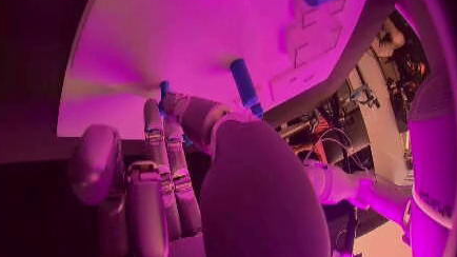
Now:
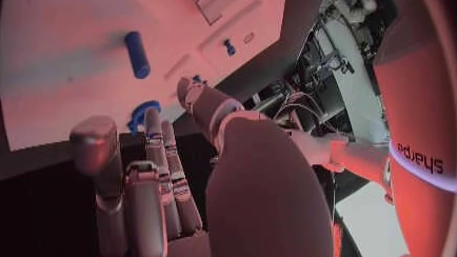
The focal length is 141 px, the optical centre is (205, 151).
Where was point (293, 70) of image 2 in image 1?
[324, 101]
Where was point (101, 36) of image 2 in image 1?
[209, 49]
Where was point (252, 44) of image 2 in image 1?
[308, 83]
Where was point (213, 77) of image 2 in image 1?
[267, 104]
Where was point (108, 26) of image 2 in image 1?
[220, 43]
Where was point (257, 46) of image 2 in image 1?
[309, 84]
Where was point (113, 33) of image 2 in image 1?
[220, 50]
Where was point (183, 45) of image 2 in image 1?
[262, 76]
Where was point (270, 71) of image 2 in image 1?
[309, 103]
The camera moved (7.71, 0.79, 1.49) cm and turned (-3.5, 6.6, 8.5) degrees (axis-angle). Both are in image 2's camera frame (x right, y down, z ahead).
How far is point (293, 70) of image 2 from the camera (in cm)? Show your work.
Match in image 1: (324, 101)
Lens distortion: too large to triangulate
Depth by eye ≈ 59.1 cm
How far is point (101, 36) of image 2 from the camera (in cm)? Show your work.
Match in image 1: (209, 49)
Lens distortion: too large to triangulate
Depth by eye ≈ 9.4 cm
